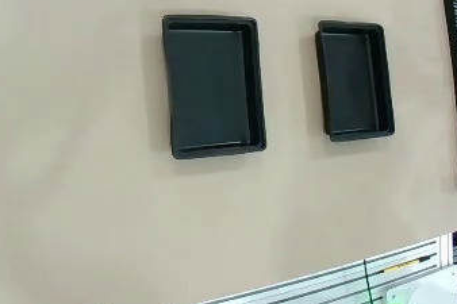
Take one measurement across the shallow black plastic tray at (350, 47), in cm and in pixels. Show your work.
True span ≈ 18.8 cm
Opposite edges: (348, 23), (360, 137)
Span in the image = sqrt((360 - 348)^2 + (137 - 23)^2) = 115 px
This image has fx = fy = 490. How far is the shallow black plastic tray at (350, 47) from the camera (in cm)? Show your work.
Depth = focal length * true span / span in the image = 490 * 18.8 / 115 = 80.1 cm
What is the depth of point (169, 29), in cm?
61.8
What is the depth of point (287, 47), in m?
0.73
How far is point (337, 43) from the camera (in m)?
0.77
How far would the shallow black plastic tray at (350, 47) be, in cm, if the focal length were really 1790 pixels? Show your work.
Depth = focal length * true span / span in the image = 1790 * 18.8 / 115 = 292.6 cm
